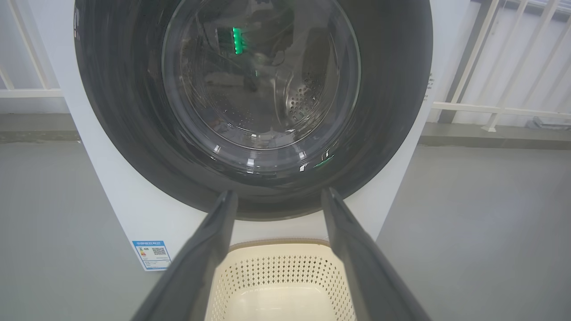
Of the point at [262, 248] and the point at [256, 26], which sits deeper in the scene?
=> the point at [262, 248]
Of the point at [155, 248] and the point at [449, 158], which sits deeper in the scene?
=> the point at [449, 158]
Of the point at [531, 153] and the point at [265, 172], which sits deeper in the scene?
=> the point at [531, 153]
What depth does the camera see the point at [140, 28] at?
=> approx. 0.271 meters
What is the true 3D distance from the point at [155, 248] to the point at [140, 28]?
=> approx. 0.440 meters
